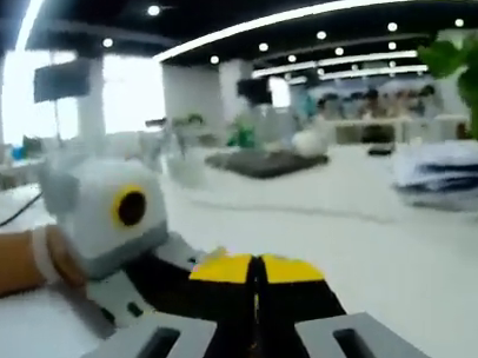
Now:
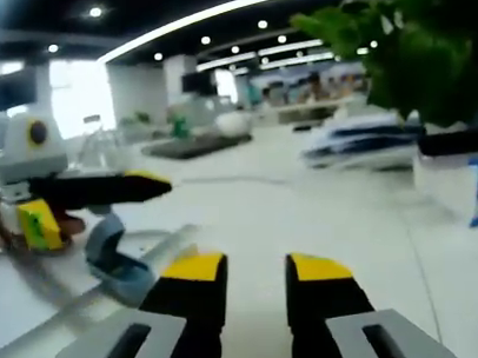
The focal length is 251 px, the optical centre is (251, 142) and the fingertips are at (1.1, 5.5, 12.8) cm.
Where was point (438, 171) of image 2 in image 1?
out of view
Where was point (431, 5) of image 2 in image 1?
out of view
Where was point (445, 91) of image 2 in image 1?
out of view
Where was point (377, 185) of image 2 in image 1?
[477, 232]
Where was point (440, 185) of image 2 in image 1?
out of view
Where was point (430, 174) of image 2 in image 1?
out of view
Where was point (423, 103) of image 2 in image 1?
out of view
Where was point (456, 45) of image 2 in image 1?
out of view
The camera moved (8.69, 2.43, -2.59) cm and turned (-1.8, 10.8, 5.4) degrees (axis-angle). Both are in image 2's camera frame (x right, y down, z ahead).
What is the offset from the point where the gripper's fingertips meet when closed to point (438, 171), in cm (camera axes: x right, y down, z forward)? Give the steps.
Match in image 1: out of view, so can't triangulate
Depth ≈ 15.3 cm
Right of the camera ≈ 14.4 cm
Down from the camera ≈ 2.2 cm
Offset = (right, down, depth) − fingertips = (14.4, 2.2, 15.3) − (1.1, 5.5, 12.8) = (13.3, -3.3, 2.5) cm
Is that point where the fingertips would close? no
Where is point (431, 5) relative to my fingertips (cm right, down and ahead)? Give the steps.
Match in image 1: out of view, so can't triangulate
Depth ≈ 17.6 cm
Right of the camera ≈ 18.3 cm
Down from the camera ≈ -13.9 cm
Offset = (right, down, depth) − fingertips = (18.3, -13.9, 17.6) − (1.1, 5.5, 12.8) = (17.2, -19.4, 4.8) cm
Is that point where the fingertips would close? no
